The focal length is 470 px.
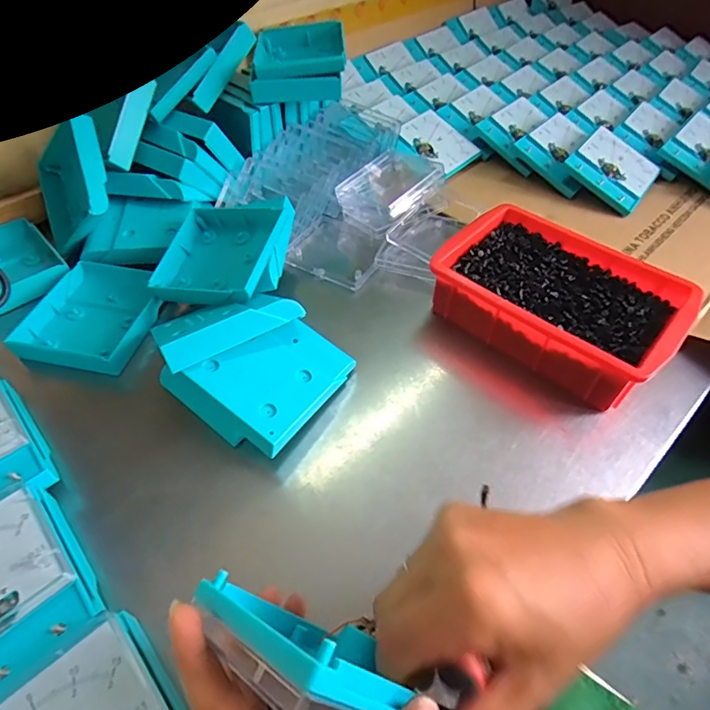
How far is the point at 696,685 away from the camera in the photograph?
35.22 inches

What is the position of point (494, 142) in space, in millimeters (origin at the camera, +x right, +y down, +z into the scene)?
(181, -276, 610)

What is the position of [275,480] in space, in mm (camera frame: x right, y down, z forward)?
(-60, 94, 354)

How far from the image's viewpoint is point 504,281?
0.436m

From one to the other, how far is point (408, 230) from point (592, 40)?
0.583 metres

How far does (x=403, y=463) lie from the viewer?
36.2cm

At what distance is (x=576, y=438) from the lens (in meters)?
0.378

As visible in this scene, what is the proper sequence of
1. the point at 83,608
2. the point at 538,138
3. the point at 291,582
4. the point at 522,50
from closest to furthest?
the point at 83,608, the point at 291,582, the point at 538,138, the point at 522,50

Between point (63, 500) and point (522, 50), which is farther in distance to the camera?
point (522, 50)

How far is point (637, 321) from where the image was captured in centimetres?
40.3

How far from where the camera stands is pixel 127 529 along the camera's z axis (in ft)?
1.066

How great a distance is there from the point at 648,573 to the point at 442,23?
2.939ft

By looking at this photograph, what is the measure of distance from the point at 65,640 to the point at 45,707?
2.9cm

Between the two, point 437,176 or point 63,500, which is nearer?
point 63,500

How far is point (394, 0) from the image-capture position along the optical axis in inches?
28.75

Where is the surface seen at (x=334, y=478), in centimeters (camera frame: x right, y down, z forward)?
(-1.6, 9.3, 35.4)

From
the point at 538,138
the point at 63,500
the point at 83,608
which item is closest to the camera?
the point at 83,608

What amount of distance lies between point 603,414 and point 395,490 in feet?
0.615

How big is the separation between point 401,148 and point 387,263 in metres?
0.184

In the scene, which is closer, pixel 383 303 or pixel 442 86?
pixel 383 303

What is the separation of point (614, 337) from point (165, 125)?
500mm

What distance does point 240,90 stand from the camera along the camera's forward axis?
555mm

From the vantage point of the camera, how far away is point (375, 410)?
393 mm
